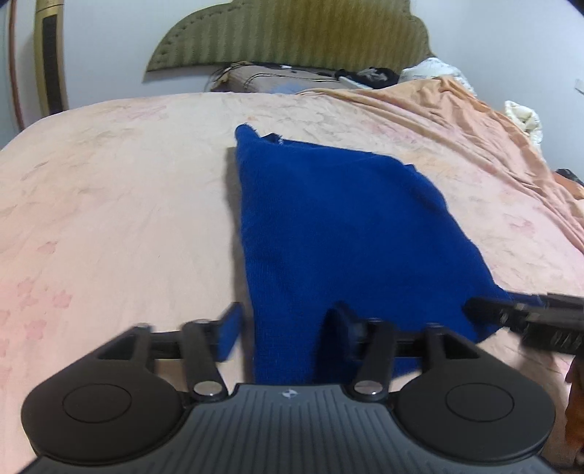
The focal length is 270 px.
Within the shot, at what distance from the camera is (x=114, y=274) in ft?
0.553

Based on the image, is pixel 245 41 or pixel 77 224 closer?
pixel 77 224

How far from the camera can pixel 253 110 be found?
0.449 metres

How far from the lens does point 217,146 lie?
326 millimetres

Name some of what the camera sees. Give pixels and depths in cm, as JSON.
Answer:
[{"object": "folded blue garment", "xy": [329, 233], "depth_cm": 18.3}, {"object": "pink bed", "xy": [120, 204], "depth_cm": 22.3}]

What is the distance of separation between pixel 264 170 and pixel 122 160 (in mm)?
201

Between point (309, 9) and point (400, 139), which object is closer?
point (400, 139)

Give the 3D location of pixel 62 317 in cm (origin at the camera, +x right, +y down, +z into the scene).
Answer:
(-15.5, 5.2, 13.3)

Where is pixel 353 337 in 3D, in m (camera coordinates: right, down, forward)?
(0.025, 0.037, 0.097)

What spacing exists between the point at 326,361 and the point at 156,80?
4.530ft

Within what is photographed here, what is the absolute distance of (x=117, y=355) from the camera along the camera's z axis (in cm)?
7.4

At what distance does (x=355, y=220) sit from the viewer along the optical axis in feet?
0.659

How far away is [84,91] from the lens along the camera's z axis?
34.15 inches

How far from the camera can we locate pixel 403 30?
1258 millimetres

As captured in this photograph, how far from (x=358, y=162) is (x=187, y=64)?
46.59 inches

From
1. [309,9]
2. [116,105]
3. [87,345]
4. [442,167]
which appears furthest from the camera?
[309,9]

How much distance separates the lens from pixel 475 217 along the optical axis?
29.7 cm

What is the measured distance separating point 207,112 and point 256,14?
1010mm
